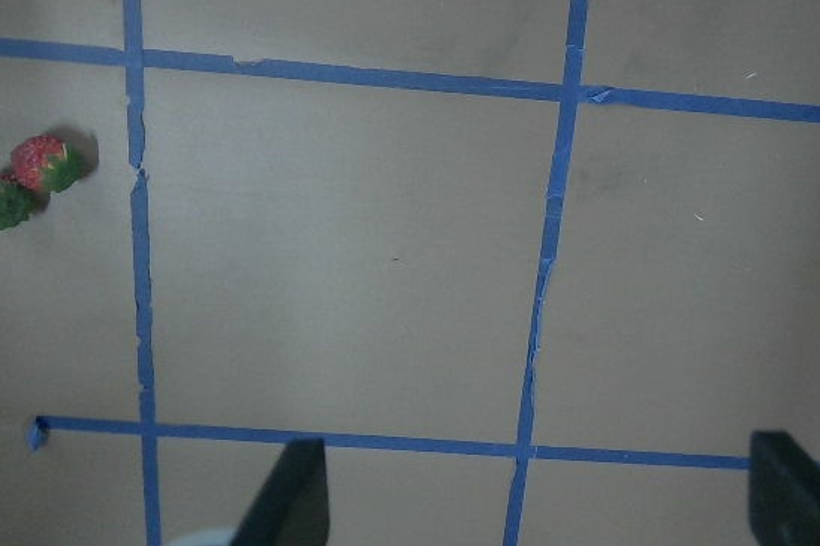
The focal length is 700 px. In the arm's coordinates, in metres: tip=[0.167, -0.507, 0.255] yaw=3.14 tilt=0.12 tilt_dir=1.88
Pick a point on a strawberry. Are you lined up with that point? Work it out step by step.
Strawberry: at (48, 165)
Going straight down, the gripper lands at: (489, 206)
Error right in the image ≈ -0.237 m
Error up in the image ≈ 0.037 m
Image right, in the arm's axes = (cos(yaw), sin(yaw)) = (cos(3.14), sin(3.14)) = (-1.000, 0.002)
Image up, in the arm's axes = (-sin(yaw), cos(yaw)) = (-0.002, -1.000)
Move = error right · image right + error up · image up = -0.237 · (-1.000, 0.002) + 0.037 · (-0.002, -1.000) = (0.237, -0.037) m
Goal = tip + move = (0.167, -0.507) + (0.237, -0.037) = (0.404, -0.544) m
Distance to move = √(0.237² + (-0.037)²) = 0.240 m
Lined up (within 0.02 m)? 0.240 ≥ 0.02, so no
